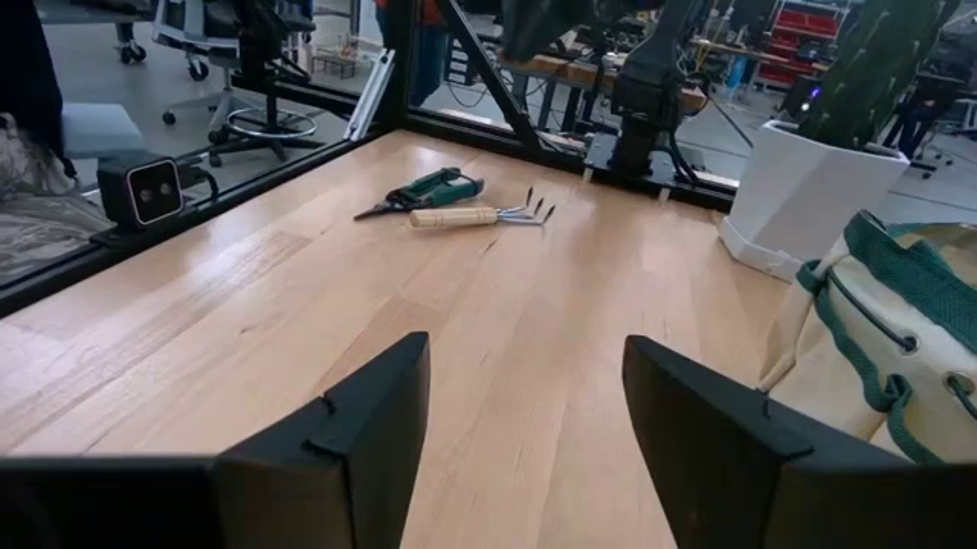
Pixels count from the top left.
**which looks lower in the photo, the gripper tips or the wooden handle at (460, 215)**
The gripper tips are lower in the photo.

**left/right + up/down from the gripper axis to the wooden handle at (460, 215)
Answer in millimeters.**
To center the wooden handle at (460, 215) on the tool axis, the gripper moves 37 millimeters left and 64 millimeters down.

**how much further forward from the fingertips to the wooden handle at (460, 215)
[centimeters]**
The wooden handle at (460, 215) is 38.1 centimeters ahead.

